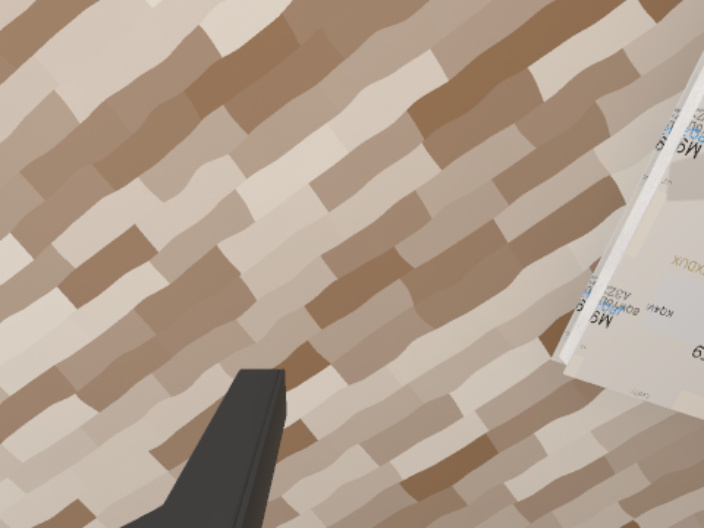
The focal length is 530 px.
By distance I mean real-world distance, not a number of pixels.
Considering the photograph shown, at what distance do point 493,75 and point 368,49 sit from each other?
3.7 cm

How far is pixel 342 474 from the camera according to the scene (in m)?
0.19

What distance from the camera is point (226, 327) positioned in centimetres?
17.5

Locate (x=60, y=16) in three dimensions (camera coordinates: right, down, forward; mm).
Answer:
(-82, -69, 148)

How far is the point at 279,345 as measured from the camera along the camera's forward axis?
0.580ft

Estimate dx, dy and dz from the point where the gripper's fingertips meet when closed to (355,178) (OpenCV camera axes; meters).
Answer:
(-0.040, -0.050, 0.060)

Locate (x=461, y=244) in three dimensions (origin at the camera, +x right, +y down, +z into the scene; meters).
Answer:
(0.034, -0.006, 0.168)

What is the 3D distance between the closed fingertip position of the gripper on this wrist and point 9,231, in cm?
16.5

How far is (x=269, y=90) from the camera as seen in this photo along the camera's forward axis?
155 millimetres

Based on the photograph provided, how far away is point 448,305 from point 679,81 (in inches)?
3.66

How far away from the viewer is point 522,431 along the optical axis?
18.7 cm

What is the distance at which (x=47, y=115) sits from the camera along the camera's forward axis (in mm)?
155

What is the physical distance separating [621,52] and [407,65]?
61mm

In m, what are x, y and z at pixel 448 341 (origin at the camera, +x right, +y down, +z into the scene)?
(0.032, 0.025, 0.177)

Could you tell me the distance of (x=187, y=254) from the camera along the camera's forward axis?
0.17 metres

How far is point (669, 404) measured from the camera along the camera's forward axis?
0.17 meters

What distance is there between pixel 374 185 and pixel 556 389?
0.09 m

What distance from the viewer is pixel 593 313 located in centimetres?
16.5

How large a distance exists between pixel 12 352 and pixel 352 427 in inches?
4.62

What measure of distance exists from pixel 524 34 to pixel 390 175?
54 mm
